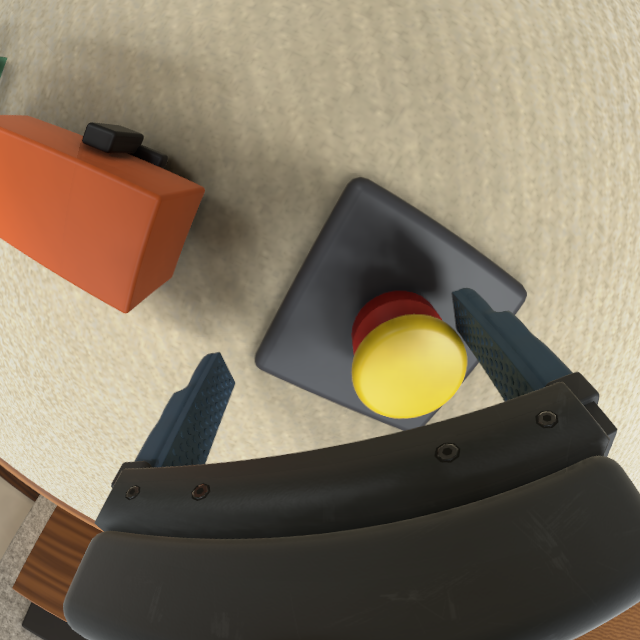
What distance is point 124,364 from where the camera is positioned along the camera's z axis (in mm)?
200

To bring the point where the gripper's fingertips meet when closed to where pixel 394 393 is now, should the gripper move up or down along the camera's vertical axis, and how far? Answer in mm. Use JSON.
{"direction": "down", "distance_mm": 22}

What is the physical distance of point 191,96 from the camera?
131 mm

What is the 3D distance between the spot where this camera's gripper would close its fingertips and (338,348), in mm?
26

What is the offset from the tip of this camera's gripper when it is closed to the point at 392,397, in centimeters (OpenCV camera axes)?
(2.4, 2.4, -1.1)

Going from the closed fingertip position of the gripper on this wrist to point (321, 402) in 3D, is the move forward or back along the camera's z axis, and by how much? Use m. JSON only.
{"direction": "forward", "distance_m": 0.055}

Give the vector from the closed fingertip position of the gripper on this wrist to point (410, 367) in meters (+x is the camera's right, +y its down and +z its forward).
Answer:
(0.030, 0.010, -0.018)

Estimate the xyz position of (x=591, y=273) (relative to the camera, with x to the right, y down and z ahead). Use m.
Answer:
(0.175, -0.030, 0.164)

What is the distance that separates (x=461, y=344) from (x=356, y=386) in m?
0.048

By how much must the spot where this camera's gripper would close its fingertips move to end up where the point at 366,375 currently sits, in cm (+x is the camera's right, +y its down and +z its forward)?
(1.2, 1.3, -1.6)

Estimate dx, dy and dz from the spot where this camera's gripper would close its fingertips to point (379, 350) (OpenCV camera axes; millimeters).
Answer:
(16, 2, -21)

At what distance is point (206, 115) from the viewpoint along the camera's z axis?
13.6cm

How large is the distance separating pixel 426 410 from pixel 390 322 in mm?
48

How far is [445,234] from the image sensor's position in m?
0.150

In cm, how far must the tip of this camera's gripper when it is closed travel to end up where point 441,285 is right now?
6.1

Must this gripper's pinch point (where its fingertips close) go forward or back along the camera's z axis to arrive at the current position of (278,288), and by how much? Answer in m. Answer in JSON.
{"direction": "forward", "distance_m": 0.023}

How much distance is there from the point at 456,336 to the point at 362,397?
1.89 inches

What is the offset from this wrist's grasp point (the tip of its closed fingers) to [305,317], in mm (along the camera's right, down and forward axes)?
(-15, -11, 18)

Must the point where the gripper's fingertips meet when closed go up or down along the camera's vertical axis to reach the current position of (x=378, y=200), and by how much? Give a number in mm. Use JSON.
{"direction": "up", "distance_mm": 64}

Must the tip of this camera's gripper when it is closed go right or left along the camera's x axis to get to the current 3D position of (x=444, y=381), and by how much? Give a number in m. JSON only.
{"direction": "right", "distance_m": 0.047}
